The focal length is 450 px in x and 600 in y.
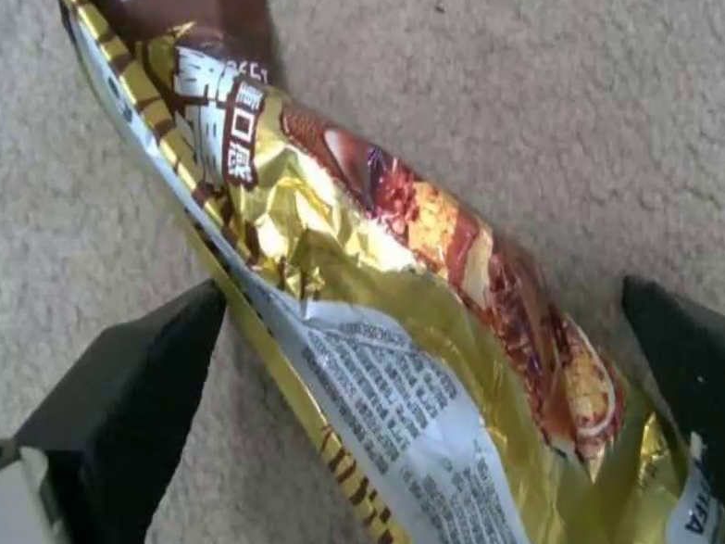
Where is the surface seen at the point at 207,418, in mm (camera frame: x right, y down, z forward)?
(-41, 29, 122)

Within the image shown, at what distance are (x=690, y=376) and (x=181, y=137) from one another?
0.115 meters

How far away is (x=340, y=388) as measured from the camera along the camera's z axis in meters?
0.099

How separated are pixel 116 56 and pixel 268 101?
0.033 metres

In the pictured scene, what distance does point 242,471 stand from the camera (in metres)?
0.122

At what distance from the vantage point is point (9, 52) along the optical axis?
12.5cm

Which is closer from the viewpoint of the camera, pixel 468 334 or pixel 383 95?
pixel 468 334

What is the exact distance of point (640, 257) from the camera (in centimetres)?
11.0

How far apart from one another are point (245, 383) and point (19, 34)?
9.1cm

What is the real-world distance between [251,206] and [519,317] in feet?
0.200

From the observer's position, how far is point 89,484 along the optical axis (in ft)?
0.231

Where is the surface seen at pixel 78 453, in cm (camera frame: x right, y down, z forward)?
(-4.3, 2.1, 6.9)

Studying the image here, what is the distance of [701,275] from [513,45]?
0.064 meters

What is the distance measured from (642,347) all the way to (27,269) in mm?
159

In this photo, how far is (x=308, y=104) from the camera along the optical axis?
118 millimetres

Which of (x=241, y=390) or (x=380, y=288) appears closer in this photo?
(x=380, y=288)

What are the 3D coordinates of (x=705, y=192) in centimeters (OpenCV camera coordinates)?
(8.6, -1.5, 10.9)

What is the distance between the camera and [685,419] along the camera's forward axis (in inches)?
3.58

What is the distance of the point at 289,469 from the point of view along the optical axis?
0.121 meters

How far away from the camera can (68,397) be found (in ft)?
0.256
